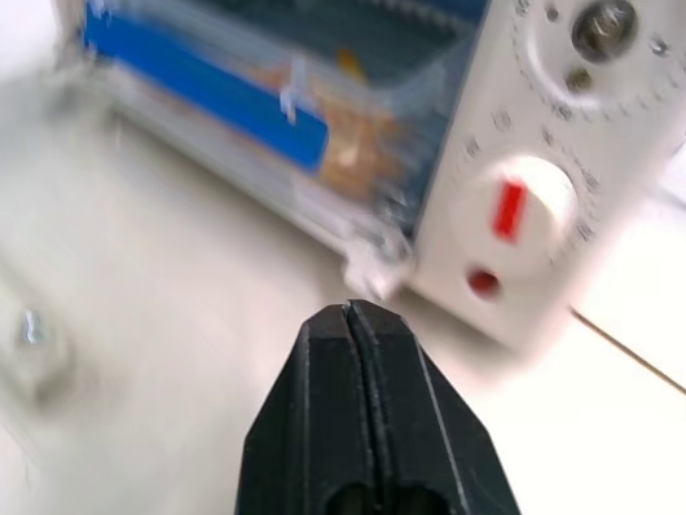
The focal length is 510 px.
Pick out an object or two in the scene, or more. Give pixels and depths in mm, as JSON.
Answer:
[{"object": "control knobs", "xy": [520, 207], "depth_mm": 168}]

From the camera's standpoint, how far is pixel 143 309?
0.708 ft

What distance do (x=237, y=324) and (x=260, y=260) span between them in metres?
0.037

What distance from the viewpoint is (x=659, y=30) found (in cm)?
13.2

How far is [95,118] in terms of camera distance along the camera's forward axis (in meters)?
0.324

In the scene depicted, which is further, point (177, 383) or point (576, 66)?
point (177, 383)

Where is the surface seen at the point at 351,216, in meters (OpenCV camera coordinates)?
(0.003, -0.017, 0.221)

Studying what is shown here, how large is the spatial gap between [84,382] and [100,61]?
19.2 centimetres

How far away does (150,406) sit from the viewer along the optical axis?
184 millimetres

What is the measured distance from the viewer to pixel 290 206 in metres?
0.230

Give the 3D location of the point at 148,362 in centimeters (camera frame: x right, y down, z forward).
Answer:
(-7.7, 4.2, 19.7)

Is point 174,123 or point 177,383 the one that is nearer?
point 177,383

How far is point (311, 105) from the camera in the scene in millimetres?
201

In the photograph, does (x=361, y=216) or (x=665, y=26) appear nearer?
(x=665, y=26)

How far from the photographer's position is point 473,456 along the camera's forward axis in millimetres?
61

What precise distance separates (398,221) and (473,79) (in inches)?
2.70

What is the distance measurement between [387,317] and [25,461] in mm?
155

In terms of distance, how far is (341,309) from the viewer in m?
0.087
